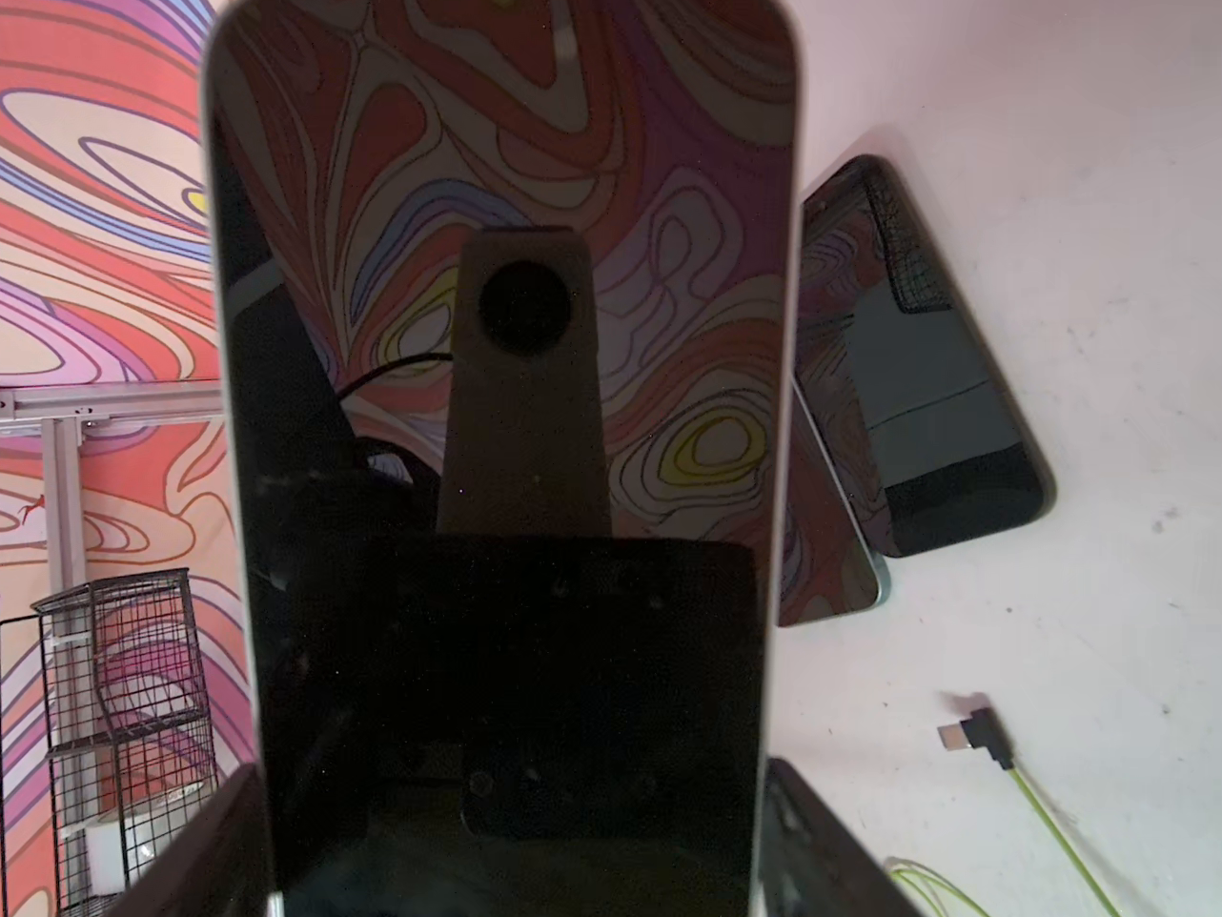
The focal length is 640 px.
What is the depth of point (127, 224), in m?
0.483
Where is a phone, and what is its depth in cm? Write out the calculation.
Pixel: (502, 193)
Edges: (237, 488), (777, 488)
Apparent size = 777 - 237 = 540 px
Physical size ≈ 6.9 cm
Distance from the camera = focal length × physical size / apparent size = 640 × 6.9 / 540 = 8.2 cm
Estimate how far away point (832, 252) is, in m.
0.285
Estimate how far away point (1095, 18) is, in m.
0.207
